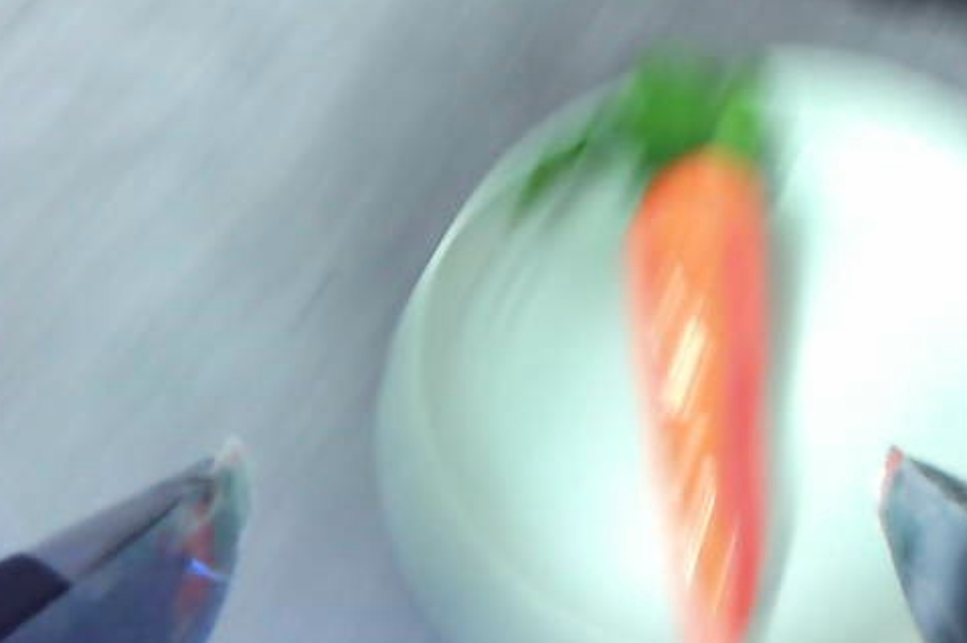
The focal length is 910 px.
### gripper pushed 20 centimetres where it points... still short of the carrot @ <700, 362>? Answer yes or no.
No.

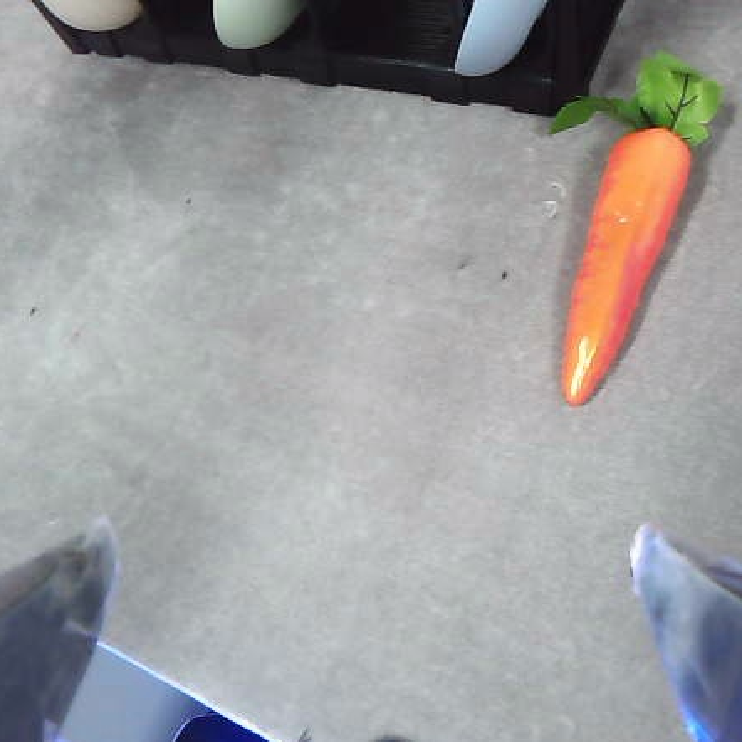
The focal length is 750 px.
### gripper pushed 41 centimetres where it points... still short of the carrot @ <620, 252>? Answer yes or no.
No.

